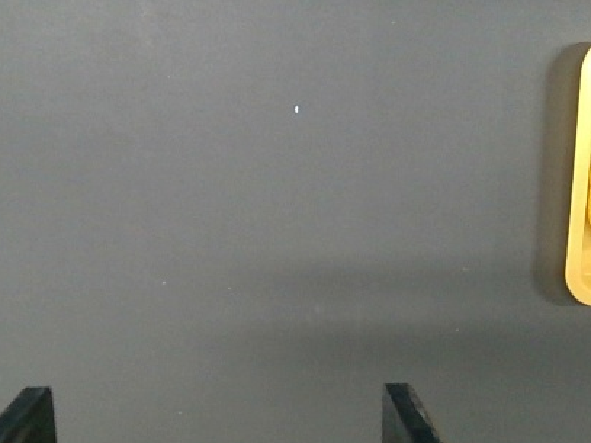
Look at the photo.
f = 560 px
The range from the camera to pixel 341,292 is 0.586 meters.
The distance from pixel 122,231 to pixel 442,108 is 0.340 meters.
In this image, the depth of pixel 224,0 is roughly 0.527 meters.
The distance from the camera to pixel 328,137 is 0.557 meters.
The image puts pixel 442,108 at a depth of 0.559 meters.
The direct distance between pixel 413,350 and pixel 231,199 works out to 0.248 meters.
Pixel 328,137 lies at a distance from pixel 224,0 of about 0.165 meters.
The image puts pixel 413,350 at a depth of 0.603 meters.
